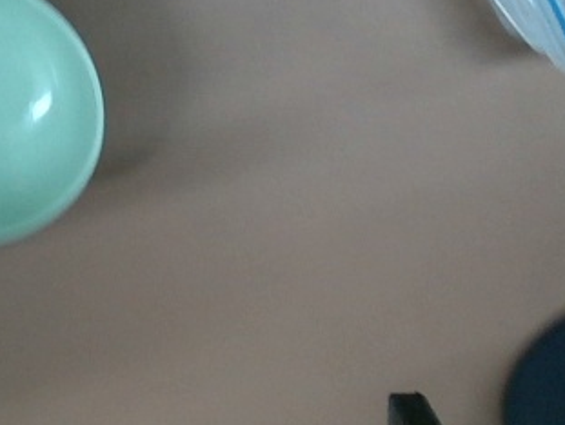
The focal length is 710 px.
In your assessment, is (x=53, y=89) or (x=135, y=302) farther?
(x=135, y=302)

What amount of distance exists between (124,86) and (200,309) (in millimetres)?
152

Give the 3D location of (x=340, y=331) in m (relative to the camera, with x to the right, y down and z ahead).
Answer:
(0.037, 0.077, 0.476)

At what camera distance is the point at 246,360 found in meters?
0.472

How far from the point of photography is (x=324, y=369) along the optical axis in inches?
19.18

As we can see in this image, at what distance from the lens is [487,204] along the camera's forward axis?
1.495ft

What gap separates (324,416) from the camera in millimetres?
504

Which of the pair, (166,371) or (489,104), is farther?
(166,371)

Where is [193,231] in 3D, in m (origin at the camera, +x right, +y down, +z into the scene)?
(-0.054, 0.011, 0.425)

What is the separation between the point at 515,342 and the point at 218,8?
31.0 centimetres

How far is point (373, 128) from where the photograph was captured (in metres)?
0.419

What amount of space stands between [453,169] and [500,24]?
0.091 m

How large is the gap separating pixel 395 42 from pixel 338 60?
1.33 inches

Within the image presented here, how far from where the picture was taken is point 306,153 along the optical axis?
1.369 feet

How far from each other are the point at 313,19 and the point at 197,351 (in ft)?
0.734

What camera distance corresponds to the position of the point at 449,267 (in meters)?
0.471

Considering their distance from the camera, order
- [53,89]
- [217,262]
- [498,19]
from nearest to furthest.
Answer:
[53,89] → [498,19] → [217,262]

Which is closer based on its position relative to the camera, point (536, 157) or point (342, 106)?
point (342, 106)

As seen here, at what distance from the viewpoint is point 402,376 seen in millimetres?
502

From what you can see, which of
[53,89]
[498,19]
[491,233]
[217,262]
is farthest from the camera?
[491,233]

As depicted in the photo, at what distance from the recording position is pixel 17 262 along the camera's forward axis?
0.413 meters

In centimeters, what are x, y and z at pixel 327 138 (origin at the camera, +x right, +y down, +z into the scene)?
(2.6, -4.4, 41.6)

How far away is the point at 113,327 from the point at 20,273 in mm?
67
